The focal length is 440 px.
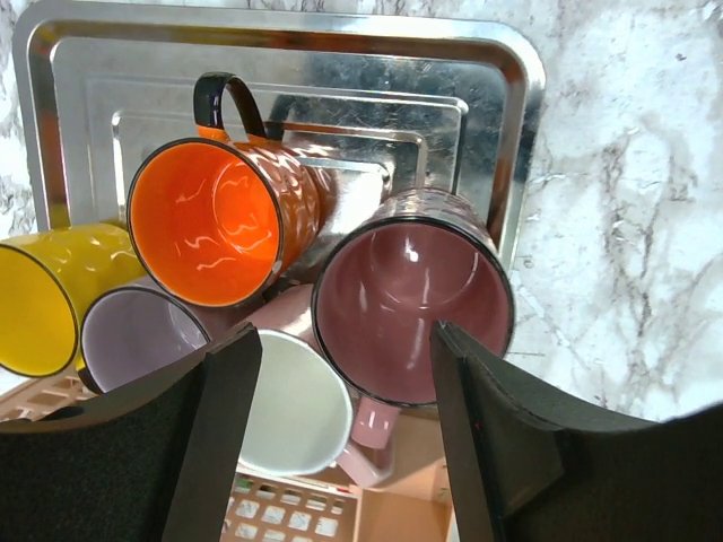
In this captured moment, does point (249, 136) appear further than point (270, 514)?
No

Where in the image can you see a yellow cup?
(51, 294)

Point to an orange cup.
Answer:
[209,220]

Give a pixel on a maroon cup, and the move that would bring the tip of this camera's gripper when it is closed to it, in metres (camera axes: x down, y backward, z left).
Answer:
(412,294), offset (-0.007, -0.152, -0.039)

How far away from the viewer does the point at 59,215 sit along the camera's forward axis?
13.19 inches

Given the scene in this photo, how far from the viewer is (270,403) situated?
227 millimetres

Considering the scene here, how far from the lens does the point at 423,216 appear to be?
17.6 centimetres

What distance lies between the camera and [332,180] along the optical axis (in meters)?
0.296

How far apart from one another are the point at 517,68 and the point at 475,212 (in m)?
0.085

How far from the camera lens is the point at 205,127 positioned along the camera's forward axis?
222 millimetres

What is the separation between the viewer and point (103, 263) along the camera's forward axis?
28.6 centimetres

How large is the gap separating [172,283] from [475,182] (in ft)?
0.625

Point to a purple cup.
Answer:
[136,339]

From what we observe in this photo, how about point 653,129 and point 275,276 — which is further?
point 653,129

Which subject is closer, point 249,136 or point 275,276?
point 275,276

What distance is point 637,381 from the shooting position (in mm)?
299

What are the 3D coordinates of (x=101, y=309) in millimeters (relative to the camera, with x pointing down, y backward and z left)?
(19, -257, 155)

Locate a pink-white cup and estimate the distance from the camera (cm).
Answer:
(294,407), 22.3 cm

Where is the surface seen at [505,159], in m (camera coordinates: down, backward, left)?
(-0.072, -0.270, -0.086)

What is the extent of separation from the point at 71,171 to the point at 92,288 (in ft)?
0.381

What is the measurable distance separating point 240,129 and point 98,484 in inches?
10.73

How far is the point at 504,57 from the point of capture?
25.2cm
